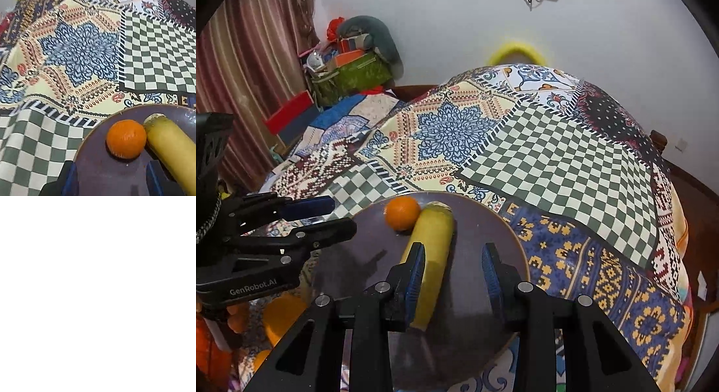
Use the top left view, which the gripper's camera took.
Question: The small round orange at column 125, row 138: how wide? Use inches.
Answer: 1.4 in

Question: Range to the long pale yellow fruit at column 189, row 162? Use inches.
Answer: 6.3 in

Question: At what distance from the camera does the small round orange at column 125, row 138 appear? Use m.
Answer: 0.173 m

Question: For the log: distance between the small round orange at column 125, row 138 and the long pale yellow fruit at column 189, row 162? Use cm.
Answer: 6.0 cm

